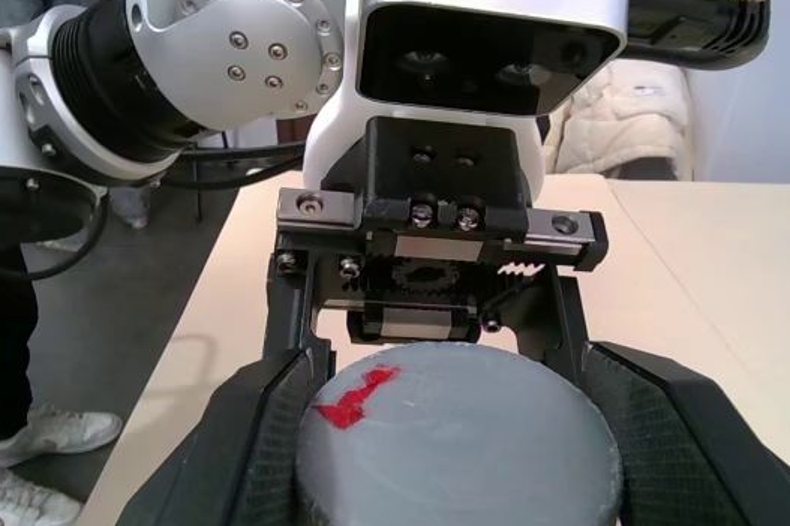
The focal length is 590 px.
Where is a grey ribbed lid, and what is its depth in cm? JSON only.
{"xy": [459, 471], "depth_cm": 8.3}
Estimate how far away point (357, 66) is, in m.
0.118
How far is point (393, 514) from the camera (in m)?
0.076
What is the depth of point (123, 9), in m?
0.189
